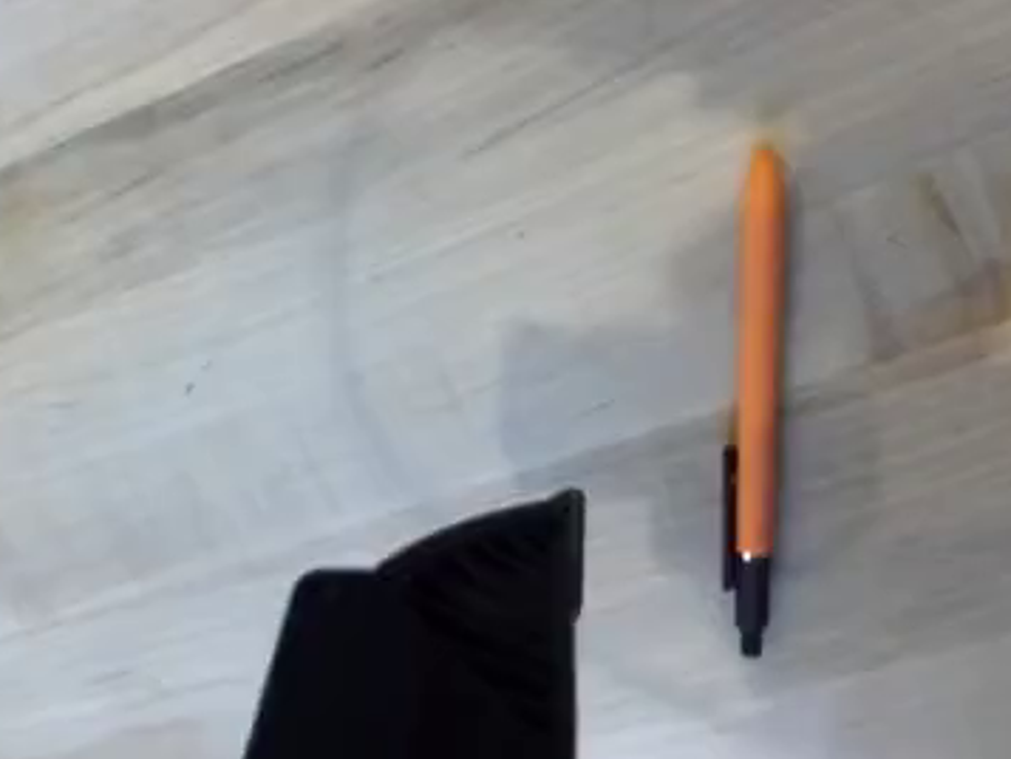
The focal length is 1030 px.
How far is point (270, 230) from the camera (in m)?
0.31
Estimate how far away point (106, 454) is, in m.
0.33
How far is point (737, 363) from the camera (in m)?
0.29
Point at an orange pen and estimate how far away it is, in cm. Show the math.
Position in the image: (751, 454)
Edge pixels: (744, 652), (766, 146)
Size in the image = √((766 - 744)² + (652 - 146)²) = 506 px
True size ≈ 14.6 cm
Depth = focal length × true size / size in the image = 1030 × 14.6 / 506 = 29.7 cm
